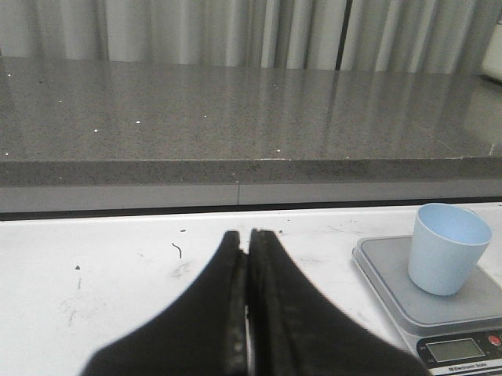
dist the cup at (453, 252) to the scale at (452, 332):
8.8 centimeters.
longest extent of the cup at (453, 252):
10.0 centimeters.
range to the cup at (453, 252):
39.0 centimeters.
